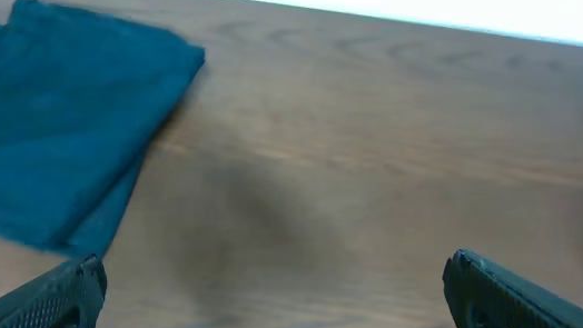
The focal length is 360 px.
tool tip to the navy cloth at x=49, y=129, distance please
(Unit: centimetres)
37.3

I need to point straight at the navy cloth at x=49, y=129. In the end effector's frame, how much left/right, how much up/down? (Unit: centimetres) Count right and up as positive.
-23.9, -8.2

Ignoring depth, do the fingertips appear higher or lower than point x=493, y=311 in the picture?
higher

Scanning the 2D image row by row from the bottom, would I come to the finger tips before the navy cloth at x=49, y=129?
yes

